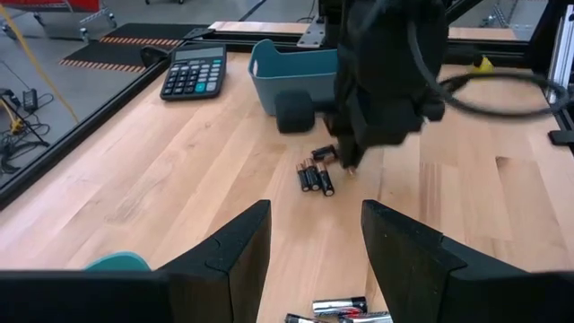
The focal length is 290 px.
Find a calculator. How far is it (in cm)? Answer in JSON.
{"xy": [195, 73], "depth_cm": 57.8}
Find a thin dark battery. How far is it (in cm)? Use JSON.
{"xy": [306, 187], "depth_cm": 36.8}
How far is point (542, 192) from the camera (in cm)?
33.7
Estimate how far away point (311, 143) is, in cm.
43.7
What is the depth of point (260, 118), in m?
0.49
